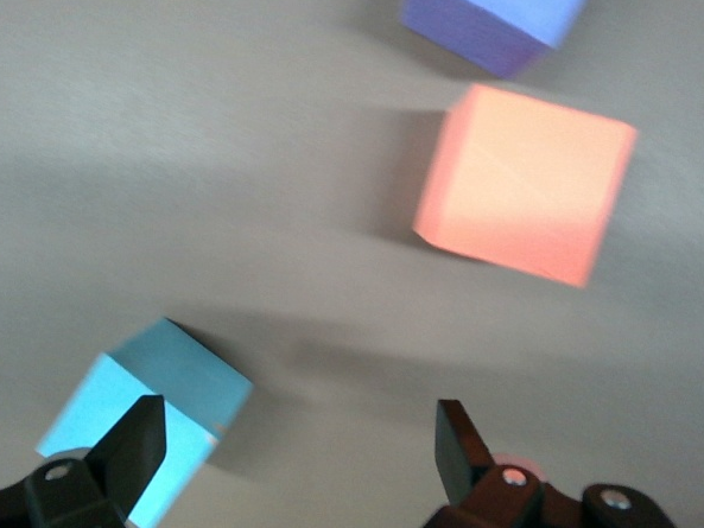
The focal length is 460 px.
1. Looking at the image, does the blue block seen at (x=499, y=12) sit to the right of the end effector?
Yes
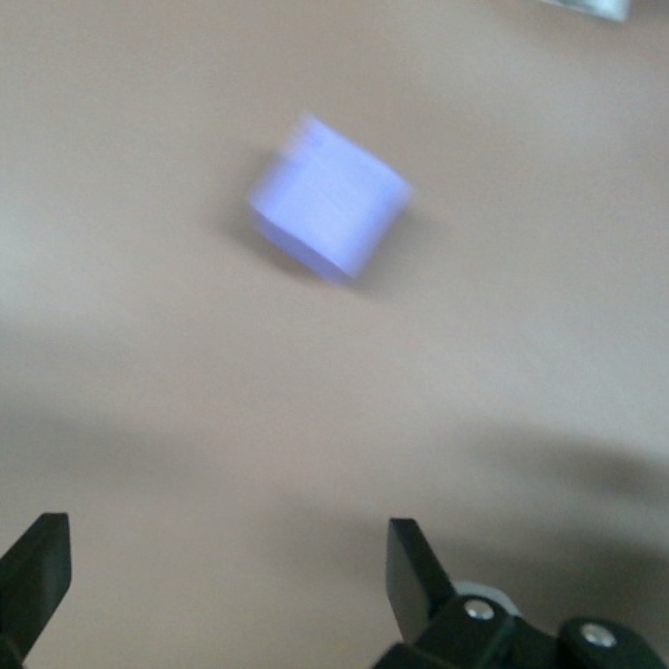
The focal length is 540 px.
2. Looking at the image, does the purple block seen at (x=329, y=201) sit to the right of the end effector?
Yes
